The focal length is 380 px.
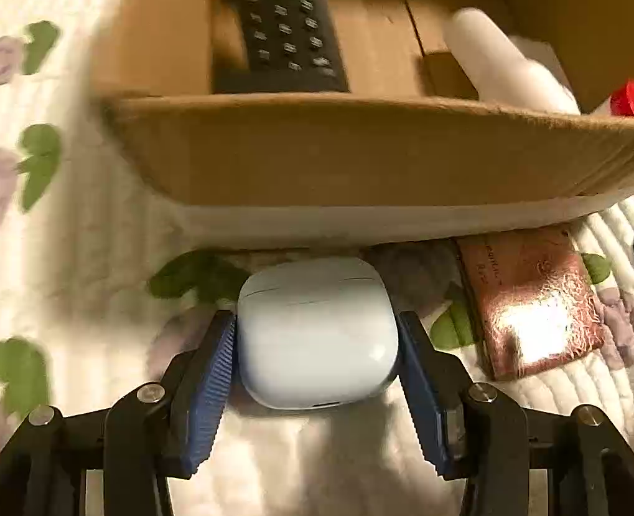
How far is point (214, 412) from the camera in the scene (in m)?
0.09

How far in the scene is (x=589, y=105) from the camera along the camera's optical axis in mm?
164

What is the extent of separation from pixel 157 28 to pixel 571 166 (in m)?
0.12

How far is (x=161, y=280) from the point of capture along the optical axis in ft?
0.46

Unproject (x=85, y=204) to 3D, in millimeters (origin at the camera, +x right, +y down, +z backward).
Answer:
(-99, -21, -141)

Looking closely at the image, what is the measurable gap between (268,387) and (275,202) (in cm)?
5.2

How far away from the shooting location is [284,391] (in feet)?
0.34

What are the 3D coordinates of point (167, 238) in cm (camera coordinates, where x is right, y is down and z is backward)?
(-6.0, -0.7, -14.6)

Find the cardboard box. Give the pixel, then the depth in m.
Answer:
(392, 164), 0.080 m

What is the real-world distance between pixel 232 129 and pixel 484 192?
70 mm

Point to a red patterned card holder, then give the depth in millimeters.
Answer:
(532, 301), 149 millimeters

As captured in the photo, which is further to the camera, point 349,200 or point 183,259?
point 183,259

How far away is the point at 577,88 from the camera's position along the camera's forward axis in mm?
170

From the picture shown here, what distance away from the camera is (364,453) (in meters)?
0.11

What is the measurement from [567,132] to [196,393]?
9.8 cm

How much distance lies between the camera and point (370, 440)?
11.5 cm

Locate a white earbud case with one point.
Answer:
(318,333)

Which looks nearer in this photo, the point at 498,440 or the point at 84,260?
the point at 498,440

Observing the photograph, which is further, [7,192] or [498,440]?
[7,192]

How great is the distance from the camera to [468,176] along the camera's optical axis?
8.7 cm
